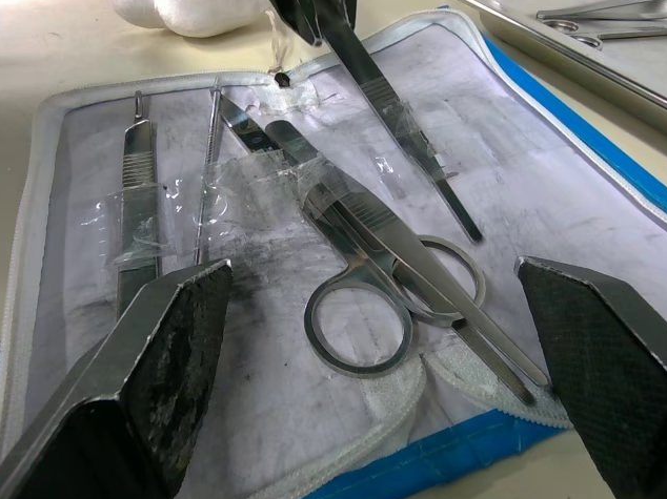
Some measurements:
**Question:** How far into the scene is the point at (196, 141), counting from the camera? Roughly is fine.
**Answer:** It's roughly 14 centimeters from the lens.

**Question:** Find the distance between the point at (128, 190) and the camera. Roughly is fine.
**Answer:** It's 12 centimeters away.

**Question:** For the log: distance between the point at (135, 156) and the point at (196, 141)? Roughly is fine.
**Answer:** ~2 centimeters

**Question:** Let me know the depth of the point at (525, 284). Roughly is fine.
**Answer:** 10 centimeters.

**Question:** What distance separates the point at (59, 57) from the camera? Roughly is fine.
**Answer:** Looks like 19 centimeters.

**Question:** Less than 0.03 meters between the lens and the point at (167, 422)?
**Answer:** no

